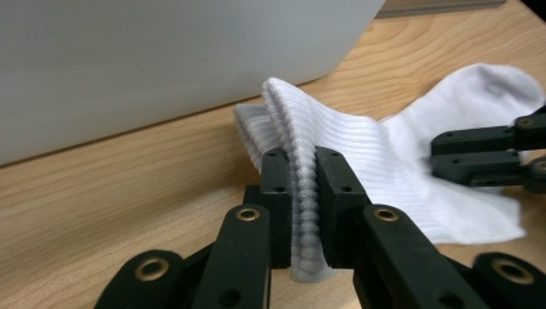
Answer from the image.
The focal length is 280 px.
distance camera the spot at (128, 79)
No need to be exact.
about 14 centimetres
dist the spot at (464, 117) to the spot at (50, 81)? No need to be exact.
about 33 centimetres
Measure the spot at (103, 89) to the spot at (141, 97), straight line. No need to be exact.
about 2 centimetres
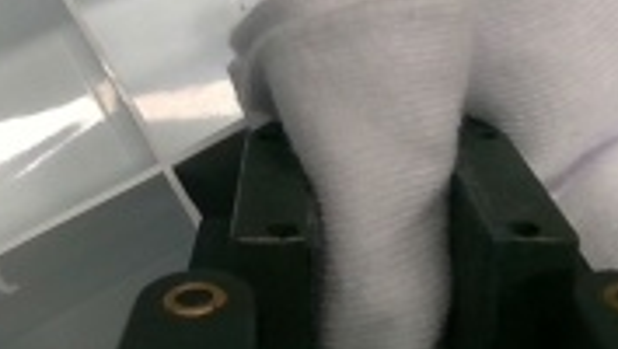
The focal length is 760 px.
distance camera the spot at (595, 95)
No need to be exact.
about 11 centimetres
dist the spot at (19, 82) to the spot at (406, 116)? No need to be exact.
about 18 centimetres
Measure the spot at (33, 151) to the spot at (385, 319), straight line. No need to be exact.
about 17 centimetres
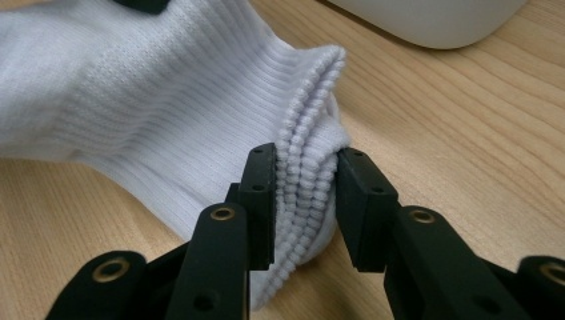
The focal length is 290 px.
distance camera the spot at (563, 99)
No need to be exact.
about 12 centimetres
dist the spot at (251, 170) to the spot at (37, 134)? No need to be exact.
about 8 centimetres
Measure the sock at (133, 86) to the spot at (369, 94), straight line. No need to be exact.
about 10 centimetres
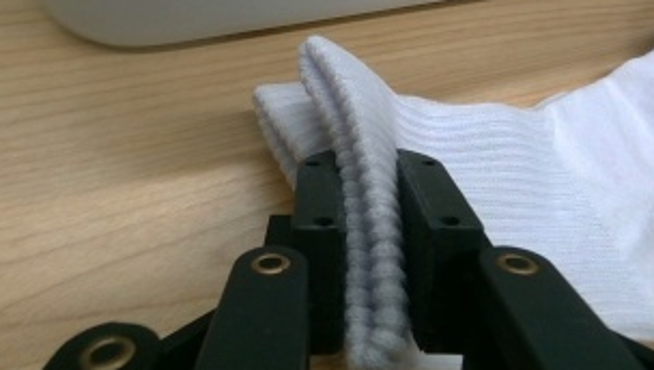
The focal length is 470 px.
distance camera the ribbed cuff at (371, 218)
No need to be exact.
about 9 centimetres
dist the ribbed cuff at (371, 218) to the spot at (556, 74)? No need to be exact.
about 18 centimetres
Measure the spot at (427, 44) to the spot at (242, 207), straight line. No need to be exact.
about 12 centimetres
